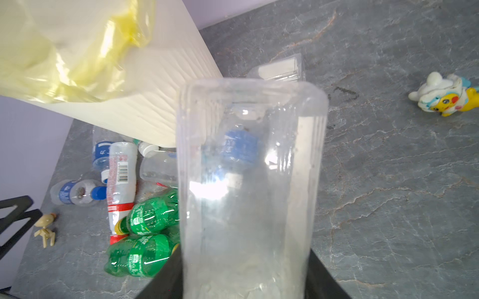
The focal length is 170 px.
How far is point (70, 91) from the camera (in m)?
0.156
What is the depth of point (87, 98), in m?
0.168
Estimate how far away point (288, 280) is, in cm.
6.2
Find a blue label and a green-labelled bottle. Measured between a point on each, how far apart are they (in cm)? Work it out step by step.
Blue label: pixel (63, 194), depth ≈ 41.0 cm
Green-labelled bottle: pixel (153, 214), depth ≈ 29.8 cm
Gap in the image plane ≈ 27.8 cm
Depth gap = 41.0 - 29.8 = 11.2 cm
Distance = sqrt(gap in the image plane^2 + depth gap^2) = sqrt(27.8^2 + 11.2^2) = 30.0 cm
